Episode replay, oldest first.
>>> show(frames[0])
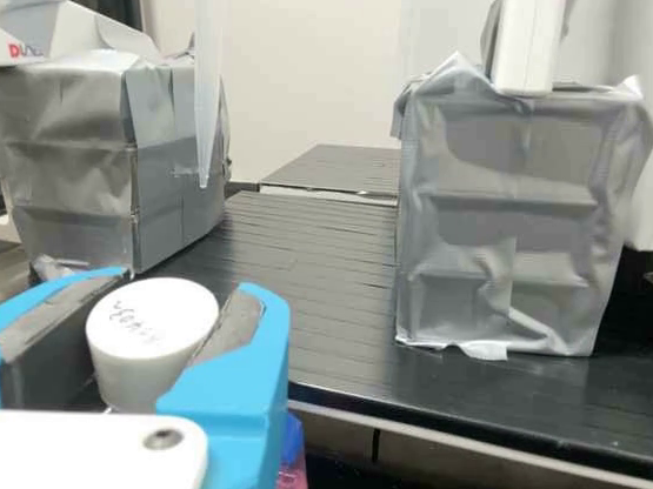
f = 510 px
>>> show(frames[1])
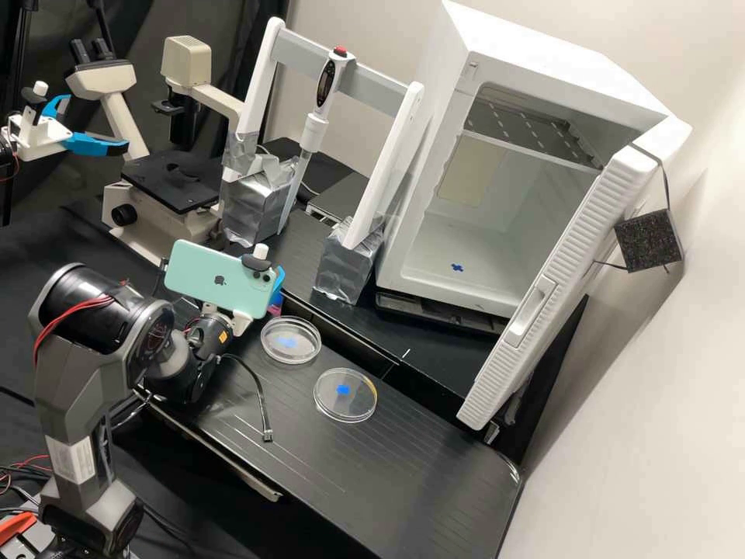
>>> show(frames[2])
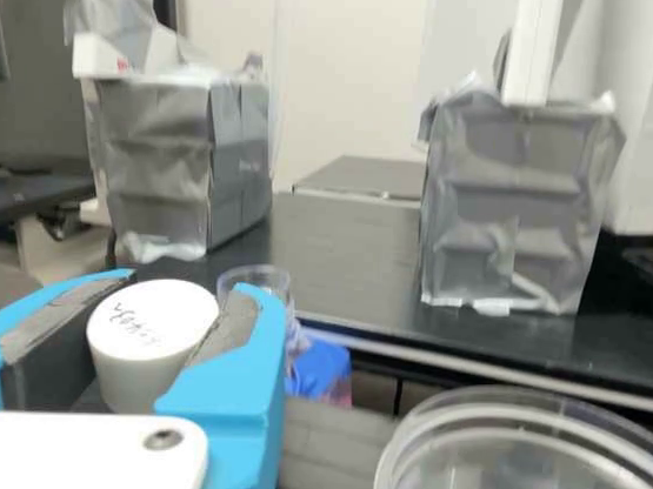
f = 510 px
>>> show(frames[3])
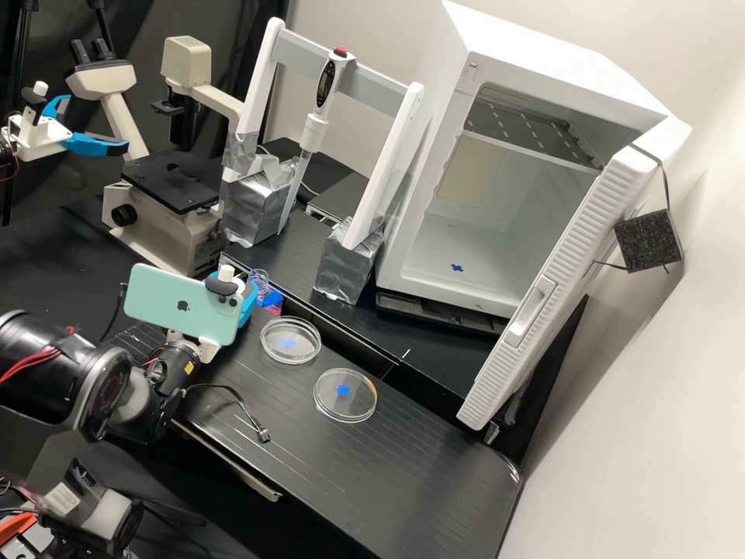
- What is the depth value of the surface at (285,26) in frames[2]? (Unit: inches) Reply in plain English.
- Seen from the camera, the surface at (285,26) in frames[2] lies at a depth of 12.0 inches.
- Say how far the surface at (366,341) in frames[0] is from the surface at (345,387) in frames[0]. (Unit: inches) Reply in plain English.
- The 3D distance between the surface at (366,341) in frames[0] and the surface at (345,387) in frames[0] comes to 1.4 inches.
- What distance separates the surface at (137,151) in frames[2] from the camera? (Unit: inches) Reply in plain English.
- From where the picture was taken, the surface at (137,151) in frames[2] is about 13.7 inches away.
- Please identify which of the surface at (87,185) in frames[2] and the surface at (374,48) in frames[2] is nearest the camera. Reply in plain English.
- Of the surface at (87,185) in frames[2] and the surface at (374,48) in frames[2], nearest the camera position is the surface at (87,185) in frames[2].
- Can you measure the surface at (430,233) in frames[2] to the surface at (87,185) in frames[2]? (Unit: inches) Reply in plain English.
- Measured in 3D, the distance from the surface at (430,233) in frames[2] to the surface at (87,185) in frames[2] is 11.5 inches.
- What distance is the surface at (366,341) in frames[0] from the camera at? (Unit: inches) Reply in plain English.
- Measured from the camera, the surface at (366,341) in frames[0] is 9.3 inches away.
